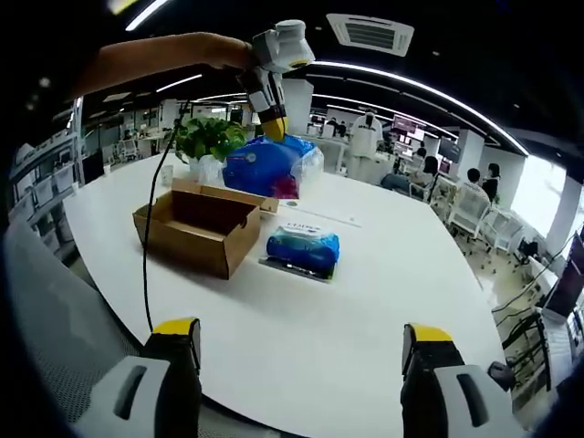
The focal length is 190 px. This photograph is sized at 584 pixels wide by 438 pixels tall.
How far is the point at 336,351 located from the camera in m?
0.250

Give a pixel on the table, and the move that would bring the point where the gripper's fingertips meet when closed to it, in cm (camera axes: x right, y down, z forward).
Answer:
[365,301], offset (11.3, 7.4, 21.5)

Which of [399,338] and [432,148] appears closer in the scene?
[399,338]

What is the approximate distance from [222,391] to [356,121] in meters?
3.049

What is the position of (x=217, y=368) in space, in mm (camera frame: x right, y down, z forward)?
(-113, 182, 199)

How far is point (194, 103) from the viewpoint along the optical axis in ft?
14.729

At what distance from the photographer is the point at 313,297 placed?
0.340 m

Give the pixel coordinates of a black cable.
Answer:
(145,238)

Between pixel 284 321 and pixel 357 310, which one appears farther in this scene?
pixel 357 310

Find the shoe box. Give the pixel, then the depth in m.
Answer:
(196, 227), 0.469 m

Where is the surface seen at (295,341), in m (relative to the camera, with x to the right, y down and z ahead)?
(-0.008, 0.161, 0.259)

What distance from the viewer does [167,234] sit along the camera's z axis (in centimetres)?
32.5

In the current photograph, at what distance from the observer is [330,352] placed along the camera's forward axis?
24.8 centimetres

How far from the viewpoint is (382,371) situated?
21.8 centimetres

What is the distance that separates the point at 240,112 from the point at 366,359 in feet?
21.115

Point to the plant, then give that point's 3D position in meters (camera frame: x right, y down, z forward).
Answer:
(205, 137), at (-0.379, -0.388, 0.633)

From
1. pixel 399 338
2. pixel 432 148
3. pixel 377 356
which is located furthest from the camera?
pixel 432 148

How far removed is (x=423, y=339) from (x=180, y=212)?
58.7cm

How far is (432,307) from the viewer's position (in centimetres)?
33.2

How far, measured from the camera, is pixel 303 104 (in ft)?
15.857

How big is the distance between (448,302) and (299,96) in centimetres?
607.9
